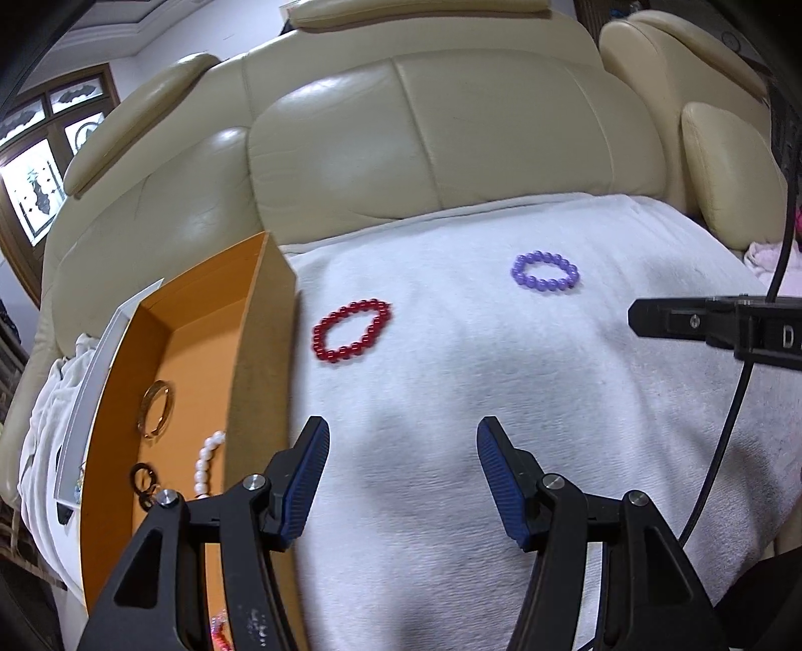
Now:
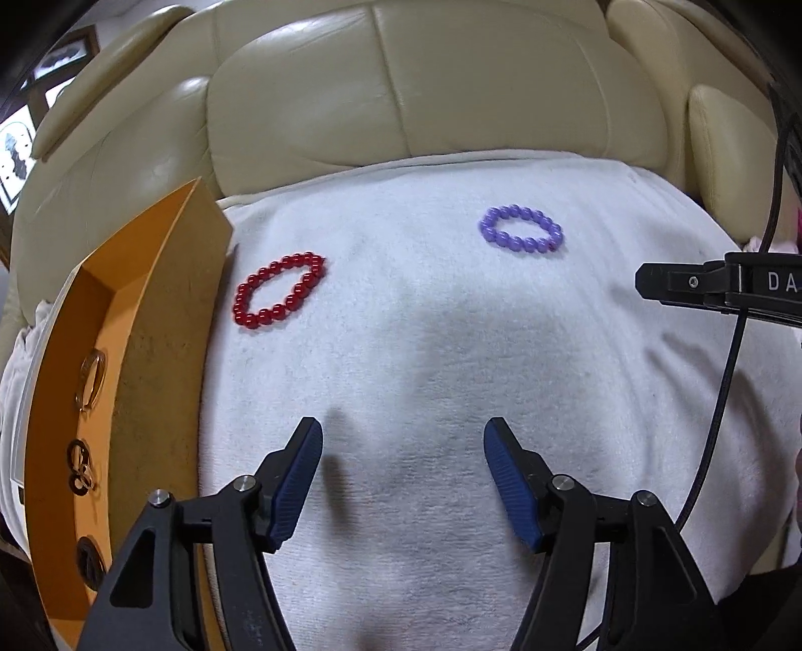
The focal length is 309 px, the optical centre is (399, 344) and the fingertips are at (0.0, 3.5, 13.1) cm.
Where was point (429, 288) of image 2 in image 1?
[479, 325]
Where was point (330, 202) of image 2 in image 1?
[381, 253]
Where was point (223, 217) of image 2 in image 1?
[287, 264]
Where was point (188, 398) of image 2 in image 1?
[278, 421]
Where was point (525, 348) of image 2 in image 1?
[556, 367]
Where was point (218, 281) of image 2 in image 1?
[291, 323]
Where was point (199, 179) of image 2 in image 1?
[268, 232]
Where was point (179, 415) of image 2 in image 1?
[273, 436]
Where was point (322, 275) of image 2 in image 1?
[388, 318]
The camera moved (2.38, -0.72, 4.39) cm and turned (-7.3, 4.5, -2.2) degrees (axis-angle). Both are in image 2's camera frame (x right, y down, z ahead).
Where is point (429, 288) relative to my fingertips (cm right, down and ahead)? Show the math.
Match in image 1: (479, 325)
Lens distortion: small
Corrected for the turn = (479, 325) rotated by (7.3, -4.5, 2.2) degrees = (456, 288)
Shift in x = 456 − 429 = 27 px
Pixels from centre = 456 − 399 = 57 px
Depth = (focal length × move right − pixels from centre × move ahead) ÷ shift = (309 × 2.38 − 57 × 4.39) ÷ 27 = (735.42 − 250.23) ÷ 27 = 485.19 ÷ 27 = 18.0 cm
Right of the camera = (x − centre x) × depth ÷ focal length = (429 − 399) × 18.0 ÷ 309 = 1.7 cm
Down from the camera = (y − centre y) × depth ÷ focal length = (288 − 344) × 18.0 ÷ 309 = -3.3 cm
Offset = (right, down, depth) − fingertips = (1.7, -3.3, 18.0) − (0.0, 3.5, 13.1) = (1.7, -6.8, 4.9) cm
Would closing now pinch that exact spot? no
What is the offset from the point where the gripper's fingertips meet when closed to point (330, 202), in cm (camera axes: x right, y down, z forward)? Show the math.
Match in image 1: (381, 253)
Lens distortion: too large to triangulate
Depth by eye ≈ 25.4 cm
Right of the camera ≈ -6.3 cm
Down from the camera ≈ -12.9 cm
Offset = (right, down, depth) − fingertips = (-6.3, -12.9, 25.4) − (0.0, 3.5, 13.1) = (-6.3, -16.4, 12.3) cm
Would closing now pinch that exact spot? no
